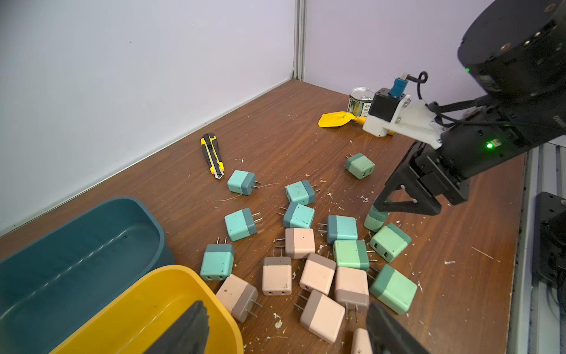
Input: Suppose a coordinate system puts the mint green cube-shaped plastic plug at (392, 289) at a lower x than the teal-blue plug at (240, 223). Toward which image side, left or right, does x increase?
Output: Left.
Input: To nest the teal-blue plug at (240, 223) onto the mint green cube-shaped plastic plug at (392, 289), which horizontal direction must the teal-blue plug at (240, 223) move as the camera sees it: left or right?
Output: Right.
Input: If you covered the half of the photo that does show the part of the blue bin at (73, 270), which half would stay visible, left or right?
Output: Right.
